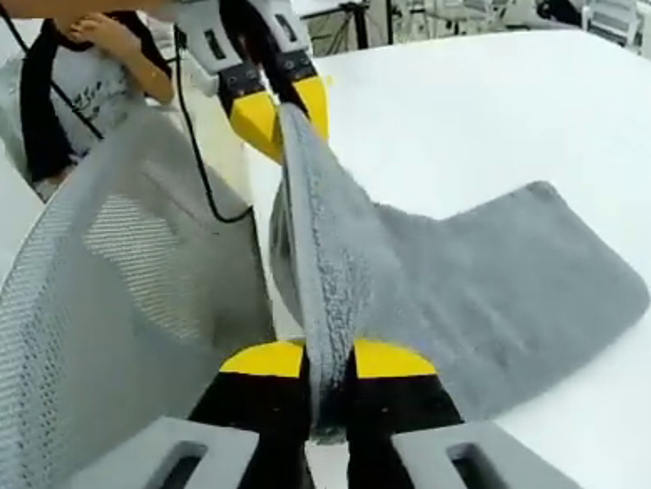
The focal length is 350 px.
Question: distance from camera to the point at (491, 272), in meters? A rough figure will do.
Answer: Roughly 0.29 m.

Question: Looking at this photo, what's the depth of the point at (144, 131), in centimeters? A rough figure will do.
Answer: Somewhere near 29 cm.

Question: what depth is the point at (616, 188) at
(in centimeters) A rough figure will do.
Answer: 33 cm, roughly.

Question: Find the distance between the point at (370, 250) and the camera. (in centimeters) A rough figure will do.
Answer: Close to 16 cm.

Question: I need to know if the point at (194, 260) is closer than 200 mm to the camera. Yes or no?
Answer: no

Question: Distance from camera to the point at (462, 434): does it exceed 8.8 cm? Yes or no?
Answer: no

